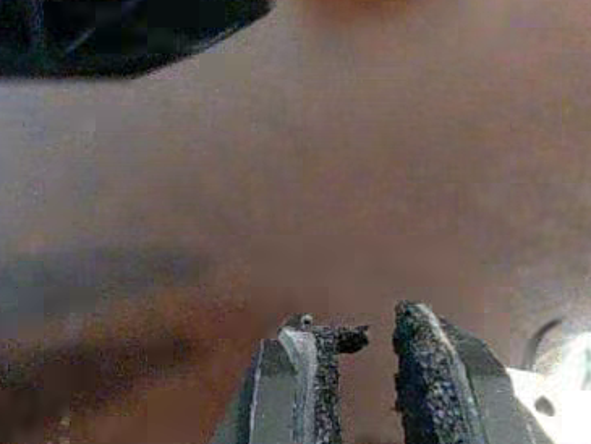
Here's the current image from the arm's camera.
What depth would a depth sensor at the camera report for the surface at (531, 305)? Measure in inches.
Roughly 5.4 inches
How far is the surface at (454, 114) from where the picture was taken? Measure in inches.
Roughly 7.5 inches
Depth to the surface at (151, 286), please. Measure in inches.
Roughly 6.4 inches
Please determine how far apart the surface at (454, 114) and the surface at (151, 286) are. Measure in inches.
Roughly 3.8 inches
Please determine whether the surface at (178, 192) is closer to the camera than the surface at (332, 302). Write 1 for yes and 0 for no.
0
Along the viewing direction, how far away is the surface at (384, 187)? Measure in inches.
Roughly 6.8 inches
how far away is the surface at (447, 234) from the camera in this shot
Measure in inches.
Roughly 6.2 inches
